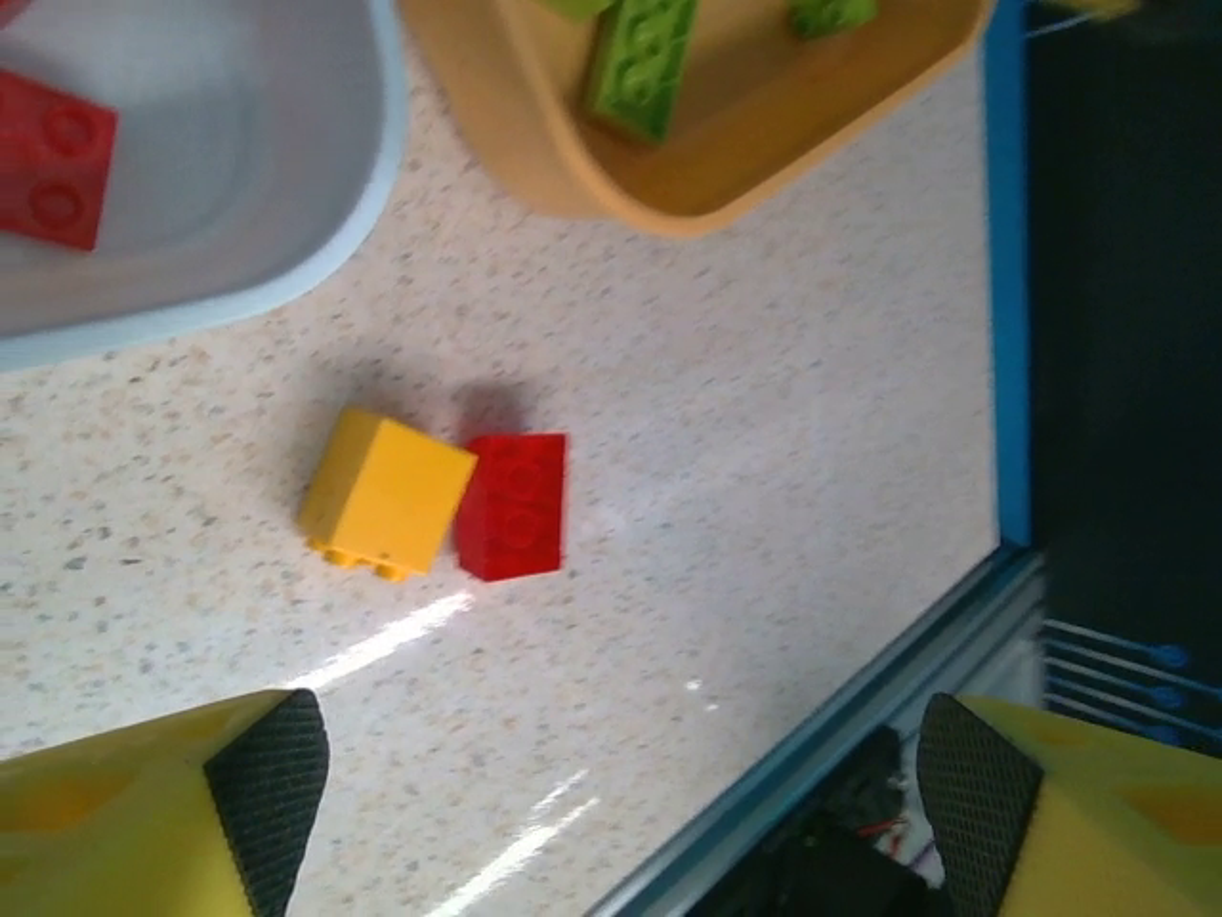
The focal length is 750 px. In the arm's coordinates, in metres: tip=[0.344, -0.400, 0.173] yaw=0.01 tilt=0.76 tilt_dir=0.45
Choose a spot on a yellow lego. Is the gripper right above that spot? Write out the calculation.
Yellow lego: pixel (386, 493)
Where the gripper would land: (267, 503)
Gap right in the image ≈ 0.023 m
Gap up in the image ≈ 0.005 m
Image right, in the arm's axes = (cos(yaw), sin(yaw)) = (cos(0.01), sin(0.01)) = (1.000, 0.010)
Image up, in the arm's axes = (-sin(yaw), cos(yaw)) = (-0.010, 1.000)
Move = gap right × image right + gap up × image up = 0.023 × (1.000, 0.010) + 0.005 × (-0.010, 1.000) = (0.023, 0.005) m
Goal = tip + move = (0.344, -0.400) + (0.023, 0.005) = (0.367, -0.395) m
Length of the move = √(0.023² + 0.005²) = 0.024 m
Lined up (within 0.02 m)? 0.024 ≥ 0.02, so no
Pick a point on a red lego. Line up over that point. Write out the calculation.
Red lego: pixel (510, 505)
Where the gripper would land: (267, 503)
Gap right in the image ≈ 0.068 m
Gap up in the image ≈ -0.007 m
Image right, in the arm's axes = (cos(yaw), sin(yaw)) = (cos(0.01), sin(0.01)) = (1.000, 0.010)
Image up, in the arm's axes = (-sin(yaw), cos(yaw)) = (-0.010, 1.000)
Move = gap right × image right + gap up × image up = 0.068 × (1.000, 0.010) + (-0.007) × (-0.010, 1.000) = (0.068, -0.006) m
Goal = tip + move = (0.344, -0.400) + (0.068, -0.006) = (0.412, -0.406) m
Length of the move = √(0.068² + (-0.006)²) = 0.068 m
Lined up already (within 0.02 m)? 0.068 ≥ 0.02, so no
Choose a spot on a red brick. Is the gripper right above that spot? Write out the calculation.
Red brick: pixel (48, 157)
Where the gripper would land: (267, 503)
Gap right in the image ≈ -0.043 m
Gap up in the image ≈ 0.086 m
Image right, in the arm's axes = (cos(yaw), sin(yaw)) = (cos(0.01), sin(0.01)) = (1.000, 0.010)
Image up, in the arm's axes = (-sin(yaw), cos(yaw)) = (-0.010, 1.000)
Move = gap right × image right + gap up × image up = -0.043 × (1.000, 0.010) + 0.086 × (-0.010, 1.000) = (-0.044, 0.086) m
Goal = tip + move = (0.344, -0.400) + (-0.044, 0.086) = (0.300, -0.314) m
Length of the move = √((-0.044)² + 0.086²) = 0.097 m
Lined up (within 0.02 m)? 0.097 ≥ 0.02, so no
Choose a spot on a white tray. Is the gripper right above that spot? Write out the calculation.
White tray: pixel (287, 230)
Where the gripper would land: (267, 503)
Gap right in the image ≈ 0.000 m
Gap up in the image ≈ 0.073 m
Image right, in the arm's axes = (cos(yaw), sin(yaw)) = (cos(0.01), sin(0.01)) = (1.000, 0.010)
Image up, in the arm's axes = (-sin(yaw), cos(yaw)) = (-0.010, 1.000)
Move = gap right × image right + gap up × image up = 0.000 × (1.000, 0.010) + 0.073 × (-0.010, 1.000) = (-0.001, 0.073) m
Goal = tip + move = (0.344, -0.400) + (-0.001, 0.073) = (0.343, -0.327) m
Length of the move = √((-0.001)² + 0.073²) = 0.073 m
Lined up (within 0.02 m)? 0.073 ≥ 0.02, so no
